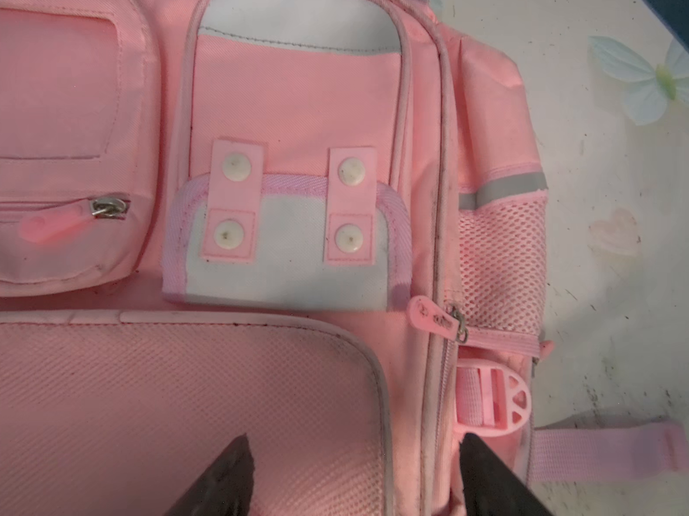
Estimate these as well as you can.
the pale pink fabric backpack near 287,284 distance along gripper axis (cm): 4.8
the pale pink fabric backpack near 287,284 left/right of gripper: left
